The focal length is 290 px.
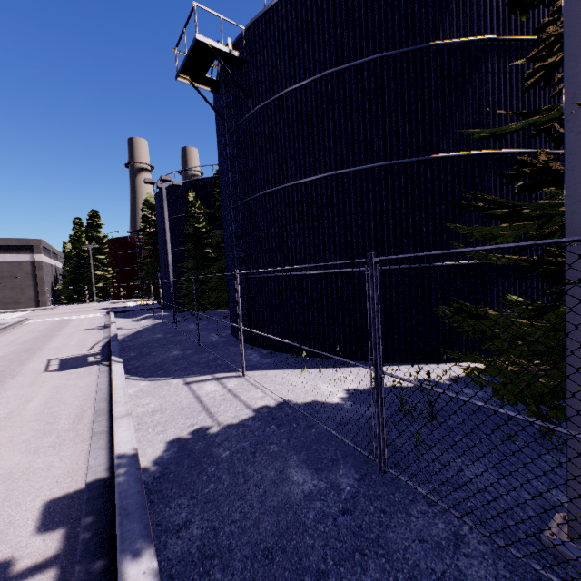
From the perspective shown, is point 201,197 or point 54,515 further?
point 201,197

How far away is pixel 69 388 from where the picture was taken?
8.83 m

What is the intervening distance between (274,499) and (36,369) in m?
12.0

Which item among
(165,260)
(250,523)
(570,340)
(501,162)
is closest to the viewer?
(570,340)

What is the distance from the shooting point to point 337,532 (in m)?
3.33

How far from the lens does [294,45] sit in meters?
9.59

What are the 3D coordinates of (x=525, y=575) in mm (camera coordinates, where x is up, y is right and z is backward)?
(-2664, 2196, -2719)

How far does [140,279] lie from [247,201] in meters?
33.7

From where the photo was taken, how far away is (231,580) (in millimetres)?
3131

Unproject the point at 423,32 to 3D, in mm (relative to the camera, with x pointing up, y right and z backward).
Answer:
(7321, 3770, -8234)

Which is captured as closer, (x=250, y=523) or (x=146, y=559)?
(x=146, y=559)

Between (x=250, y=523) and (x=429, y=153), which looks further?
(x=429, y=153)

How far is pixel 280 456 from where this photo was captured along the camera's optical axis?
477 centimetres

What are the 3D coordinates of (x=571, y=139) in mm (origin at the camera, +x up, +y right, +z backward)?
(1401, 2605, -2693)

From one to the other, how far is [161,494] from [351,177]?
8978 mm

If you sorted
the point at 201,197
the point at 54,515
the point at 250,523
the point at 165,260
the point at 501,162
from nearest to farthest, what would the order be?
1. the point at 250,523
2. the point at 54,515
3. the point at 501,162
4. the point at 201,197
5. the point at 165,260

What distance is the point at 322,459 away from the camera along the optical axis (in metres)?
4.58

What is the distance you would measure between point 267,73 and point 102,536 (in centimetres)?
1276

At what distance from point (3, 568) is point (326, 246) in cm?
894

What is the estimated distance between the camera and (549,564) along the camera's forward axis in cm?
258

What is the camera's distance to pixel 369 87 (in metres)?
8.68

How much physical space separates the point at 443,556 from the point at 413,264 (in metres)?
7.05

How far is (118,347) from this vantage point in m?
13.0
